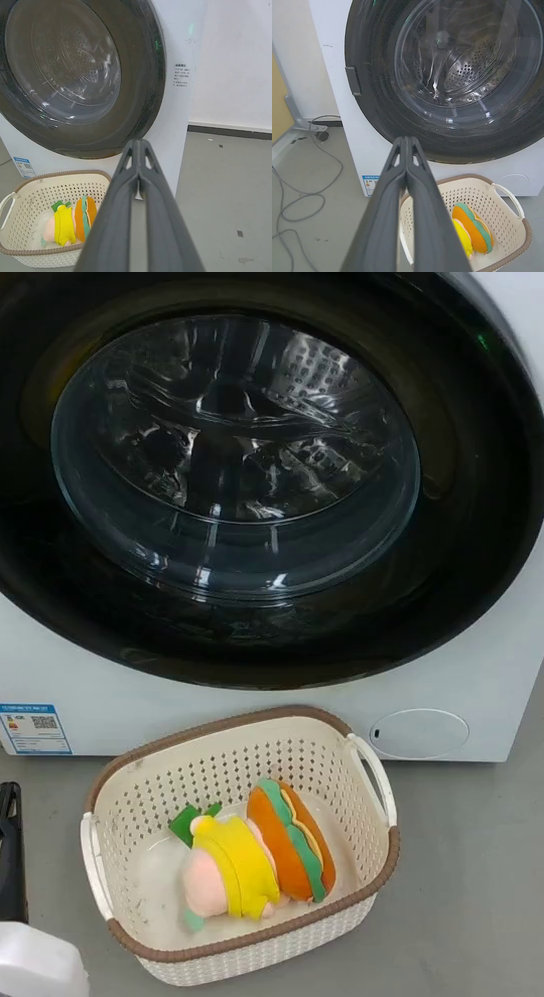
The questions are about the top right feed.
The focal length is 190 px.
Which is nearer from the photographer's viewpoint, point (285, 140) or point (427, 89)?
point (427, 89)

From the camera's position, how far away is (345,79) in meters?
0.42

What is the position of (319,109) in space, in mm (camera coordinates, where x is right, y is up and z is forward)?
(-535, 159, 1109)

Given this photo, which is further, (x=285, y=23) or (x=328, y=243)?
(x=285, y=23)

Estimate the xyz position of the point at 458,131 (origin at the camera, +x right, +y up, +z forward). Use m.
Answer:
(0.129, 0.012, 0.472)

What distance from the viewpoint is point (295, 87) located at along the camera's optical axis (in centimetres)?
103.3

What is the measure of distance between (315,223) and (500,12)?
0.81 m

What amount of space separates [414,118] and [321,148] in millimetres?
728

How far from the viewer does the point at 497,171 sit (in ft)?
1.86

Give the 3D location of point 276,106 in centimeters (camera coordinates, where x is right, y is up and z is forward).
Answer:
(-68.4, 15.2, 94.9)

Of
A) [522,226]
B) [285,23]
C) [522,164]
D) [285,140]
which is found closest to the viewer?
[522,226]

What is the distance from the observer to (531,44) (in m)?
0.37

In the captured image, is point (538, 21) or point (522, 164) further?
point (522, 164)

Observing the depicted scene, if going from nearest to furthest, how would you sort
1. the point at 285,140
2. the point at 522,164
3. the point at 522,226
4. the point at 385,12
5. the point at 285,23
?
the point at 385,12 → the point at 522,226 → the point at 522,164 → the point at 285,23 → the point at 285,140

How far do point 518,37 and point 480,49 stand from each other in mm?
79

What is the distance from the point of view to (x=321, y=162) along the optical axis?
35.98 inches

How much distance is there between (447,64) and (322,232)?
2.145 ft

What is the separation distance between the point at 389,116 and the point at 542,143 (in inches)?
16.67

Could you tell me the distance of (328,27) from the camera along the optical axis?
0.36 metres

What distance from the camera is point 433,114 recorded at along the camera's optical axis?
0.49 m

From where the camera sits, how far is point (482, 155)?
1.573 feet

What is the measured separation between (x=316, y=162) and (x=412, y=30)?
0.79 metres

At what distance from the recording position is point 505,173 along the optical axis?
0.57m
